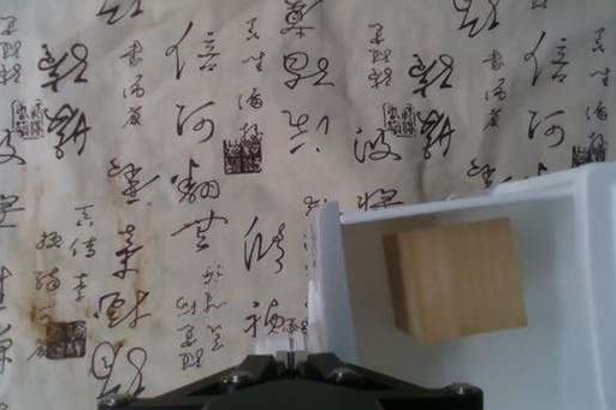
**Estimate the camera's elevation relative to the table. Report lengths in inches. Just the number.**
17.6

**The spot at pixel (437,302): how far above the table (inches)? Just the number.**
6.1

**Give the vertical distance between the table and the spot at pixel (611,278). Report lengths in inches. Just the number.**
7.6

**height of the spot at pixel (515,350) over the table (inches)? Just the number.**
4.0

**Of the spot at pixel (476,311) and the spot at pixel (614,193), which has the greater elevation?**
spot at pixel (614,193)

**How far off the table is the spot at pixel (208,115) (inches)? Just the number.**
0.0

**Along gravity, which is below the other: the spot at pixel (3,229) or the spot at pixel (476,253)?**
spot at pixel (3,229)

